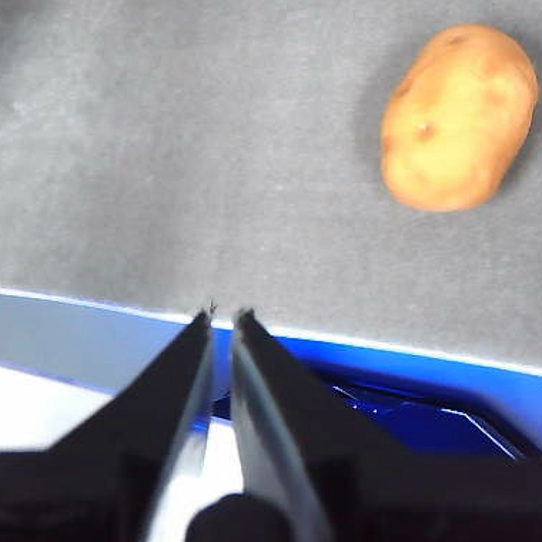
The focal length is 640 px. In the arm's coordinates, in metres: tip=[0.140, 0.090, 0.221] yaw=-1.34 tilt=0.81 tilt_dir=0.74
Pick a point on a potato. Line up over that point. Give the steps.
Potato: at (459, 117)
Where the gripper would land: (426, 376)
Gap right in the picture ≈ 0.035 m
Gap up in the picture ≈ 0.107 m
Picture right, in the arm's axes = (cos(yaw), sin(yaw)) = (cos(-1.34), sin(-1.34)) = (0.229, -0.973)
Picture up, in the arm's axes = (-sin(yaw), cos(yaw)) = (0.973, 0.229)
Move = gap right * picture right + gap up * picture up = 0.035 * (0.229, -0.973) + 0.107 * (0.973, 0.229) = (0.112, -0.010) m
Target = tip + move = (0.140, 0.090) + (0.112, -0.010) = (0.252, 0.080) m
Length of the move = sqrt(0.112^2 + (-0.010)^2) = 0.112 m
Lined up to begin with (within 0.02 m)? 0.112 >= 0.02, so no
